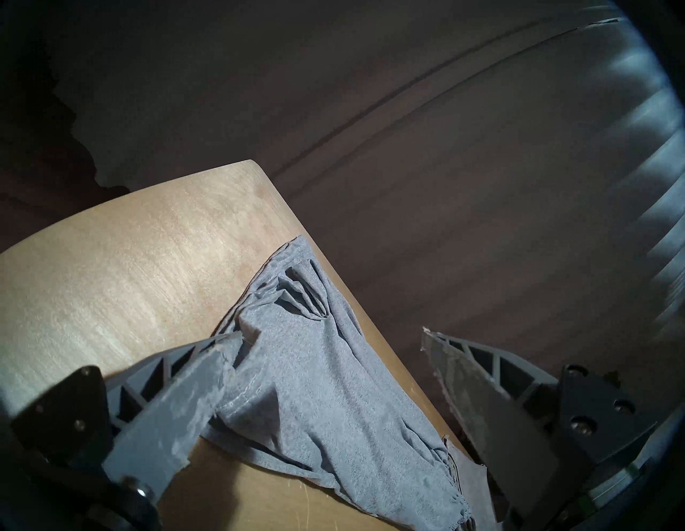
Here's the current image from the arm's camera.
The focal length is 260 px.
Q: Say whether the point at 260,349 is located less than 310 mm from the camera that shot this. Return a boolean.
A: True
Q: The point at 260,349 to the point at 282,212, how far, in millimeters?
A: 251
Q: Give an estimate of the distance between the point at 234,458 and the point at 416,488. Report lengths in millimeters.
A: 233
